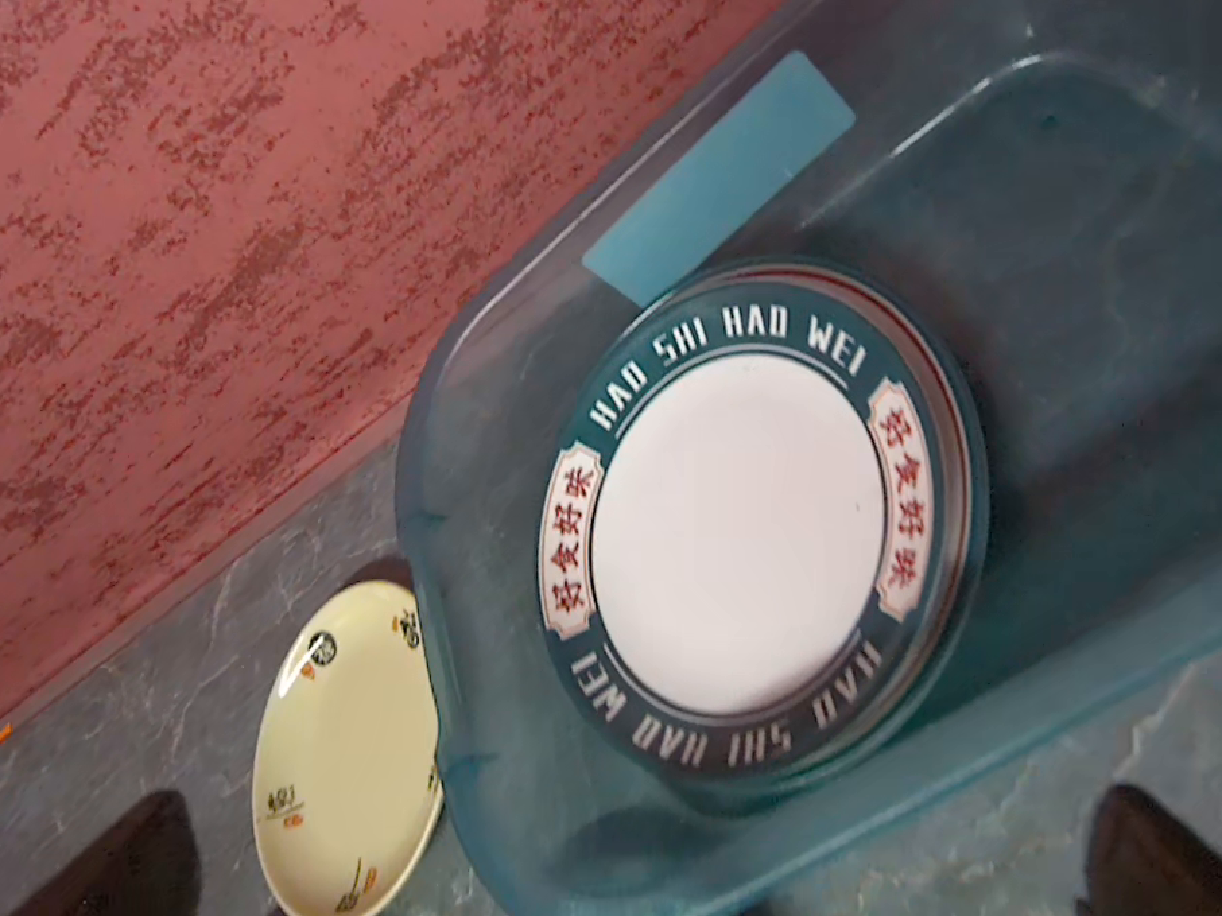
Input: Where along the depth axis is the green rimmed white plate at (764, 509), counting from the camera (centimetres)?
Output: 35.3 cm
